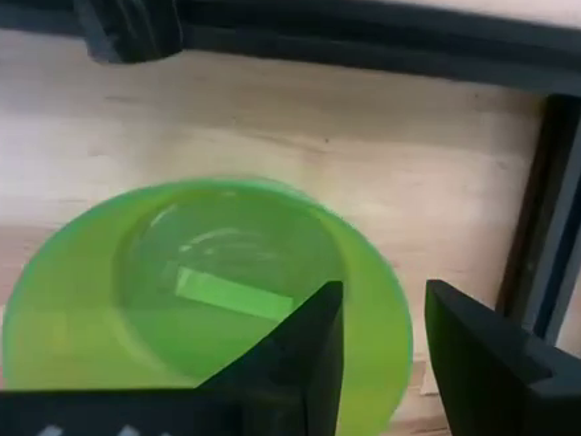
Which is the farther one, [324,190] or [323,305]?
[324,190]

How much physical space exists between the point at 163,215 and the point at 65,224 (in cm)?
3.6

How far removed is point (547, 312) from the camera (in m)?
0.167

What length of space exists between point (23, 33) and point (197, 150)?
0.062 meters

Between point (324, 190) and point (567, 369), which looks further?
point (324, 190)

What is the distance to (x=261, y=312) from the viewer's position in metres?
0.178

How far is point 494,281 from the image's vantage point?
18.2cm

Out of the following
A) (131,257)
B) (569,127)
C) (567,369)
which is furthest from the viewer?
(131,257)

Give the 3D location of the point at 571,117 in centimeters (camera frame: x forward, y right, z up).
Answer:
(14.3, 10.1, 3.7)

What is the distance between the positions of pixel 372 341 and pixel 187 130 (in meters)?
0.109

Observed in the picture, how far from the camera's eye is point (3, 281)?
177 mm

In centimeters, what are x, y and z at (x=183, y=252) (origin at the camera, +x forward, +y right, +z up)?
(17.0, -4.0, -1.3)

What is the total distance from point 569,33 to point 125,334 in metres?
0.194

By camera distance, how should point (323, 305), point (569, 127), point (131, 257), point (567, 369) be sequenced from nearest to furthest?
point (567, 369)
point (323, 305)
point (569, 127)
point (131, 257)

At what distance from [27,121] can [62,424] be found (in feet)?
0.474

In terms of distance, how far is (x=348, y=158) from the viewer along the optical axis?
0.531ft

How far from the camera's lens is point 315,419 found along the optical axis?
0.216 ft

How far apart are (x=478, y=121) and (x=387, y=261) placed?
0.067 meters

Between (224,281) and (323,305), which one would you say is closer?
(323,305)

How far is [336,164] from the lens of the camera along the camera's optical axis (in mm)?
162

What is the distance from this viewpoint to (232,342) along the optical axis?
0.182 metres

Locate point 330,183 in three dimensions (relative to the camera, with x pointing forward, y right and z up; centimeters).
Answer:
(16.5, 1.6, 1.3)

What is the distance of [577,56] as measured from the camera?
0.128 meters
